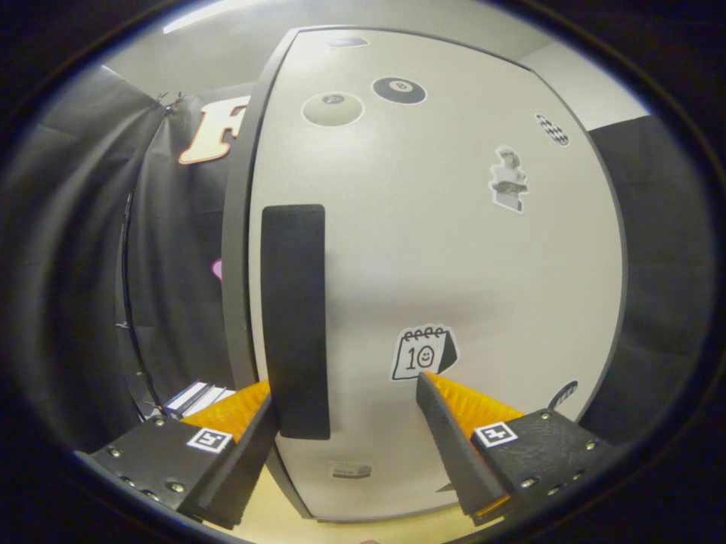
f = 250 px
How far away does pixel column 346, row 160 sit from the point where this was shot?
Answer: 12.9 centimeters
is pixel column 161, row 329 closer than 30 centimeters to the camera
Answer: nope
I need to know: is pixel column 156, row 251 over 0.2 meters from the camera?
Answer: yep
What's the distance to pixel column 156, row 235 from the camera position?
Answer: 54.1 centimeters
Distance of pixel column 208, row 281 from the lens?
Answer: 57.2 centimeters
